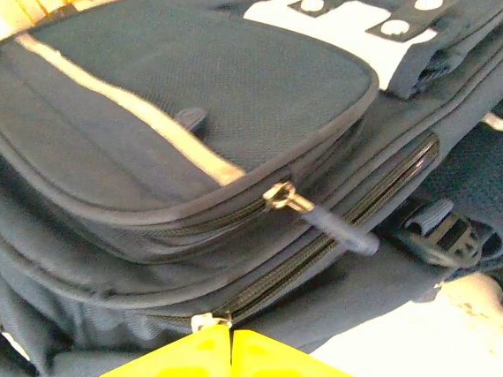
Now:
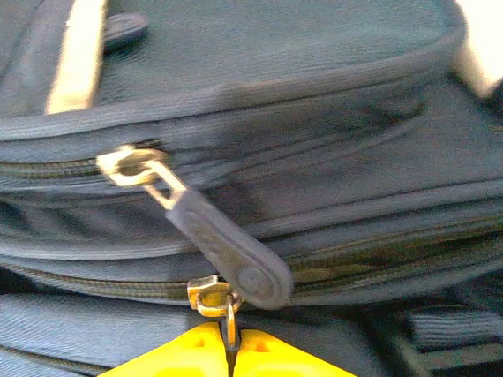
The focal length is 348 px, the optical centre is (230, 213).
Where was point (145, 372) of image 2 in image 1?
on the gripper
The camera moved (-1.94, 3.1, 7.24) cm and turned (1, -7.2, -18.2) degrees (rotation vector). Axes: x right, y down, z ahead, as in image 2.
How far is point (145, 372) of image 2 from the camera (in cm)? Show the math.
Match in image 1: it moves with the camera, so can't triangulate
Estimated depth ~ 6.8 cm
